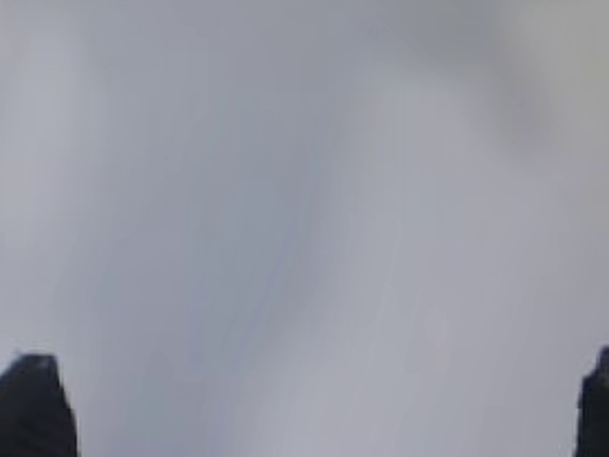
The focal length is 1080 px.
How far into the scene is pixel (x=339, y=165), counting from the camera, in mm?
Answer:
around 314 millimeters
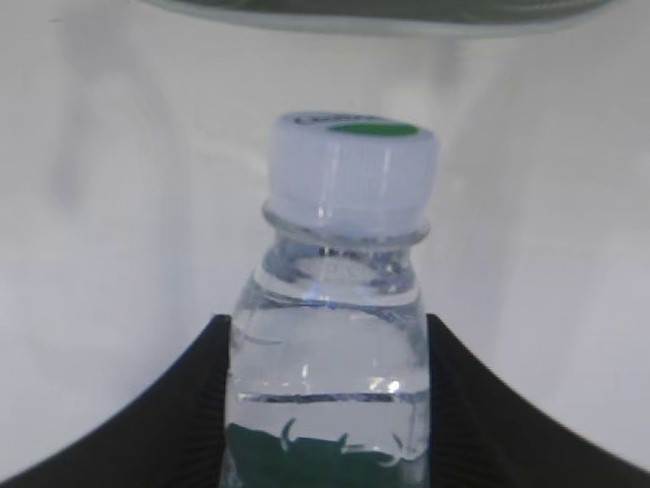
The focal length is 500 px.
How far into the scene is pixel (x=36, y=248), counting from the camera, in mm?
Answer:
around 234 millimeters
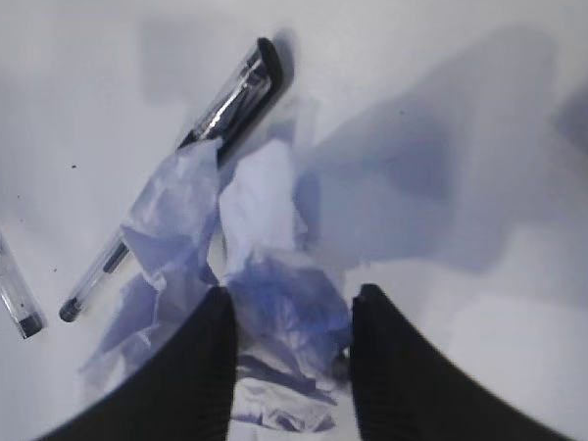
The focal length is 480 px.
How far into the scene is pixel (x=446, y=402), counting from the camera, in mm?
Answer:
around 72 millimeters
